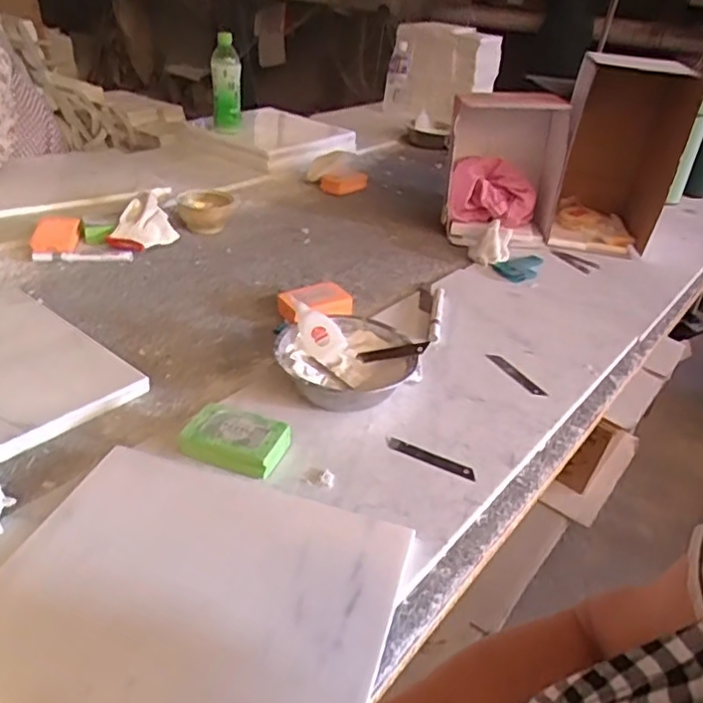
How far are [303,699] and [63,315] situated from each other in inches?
23.93

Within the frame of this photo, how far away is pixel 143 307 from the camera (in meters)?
0.90

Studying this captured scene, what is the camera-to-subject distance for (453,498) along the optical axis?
62.5cm

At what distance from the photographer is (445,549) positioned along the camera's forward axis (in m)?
0.57

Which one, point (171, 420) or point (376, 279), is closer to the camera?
point (171, 420)

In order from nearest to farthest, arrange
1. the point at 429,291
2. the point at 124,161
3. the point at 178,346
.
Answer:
the point at 178,346
the point at 429,291
the point at 124,161

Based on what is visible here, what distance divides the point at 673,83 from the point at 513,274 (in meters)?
0.41

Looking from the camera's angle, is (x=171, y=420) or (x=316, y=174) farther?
(x=316, y=174)

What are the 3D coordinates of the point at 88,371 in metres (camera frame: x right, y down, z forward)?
(-0.302, 0.023, 0.733)

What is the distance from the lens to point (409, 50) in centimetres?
227.2

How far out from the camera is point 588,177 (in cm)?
121.1

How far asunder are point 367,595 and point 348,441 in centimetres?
19.3

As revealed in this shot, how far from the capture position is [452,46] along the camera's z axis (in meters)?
2.30

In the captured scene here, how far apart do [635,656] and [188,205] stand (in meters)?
1.10

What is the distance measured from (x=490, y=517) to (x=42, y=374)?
512mm

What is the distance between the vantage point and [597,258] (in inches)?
46.32

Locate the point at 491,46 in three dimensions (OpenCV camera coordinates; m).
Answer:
(0.541, -1.179, 2.476)

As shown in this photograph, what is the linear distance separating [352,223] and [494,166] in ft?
0.94

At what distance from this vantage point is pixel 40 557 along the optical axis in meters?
0.52

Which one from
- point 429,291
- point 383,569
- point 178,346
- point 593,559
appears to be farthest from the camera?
point 593,559

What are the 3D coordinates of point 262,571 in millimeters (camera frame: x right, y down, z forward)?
(-73, 179, 517)

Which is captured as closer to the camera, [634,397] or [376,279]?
[376,279]

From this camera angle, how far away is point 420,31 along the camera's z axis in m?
2.15
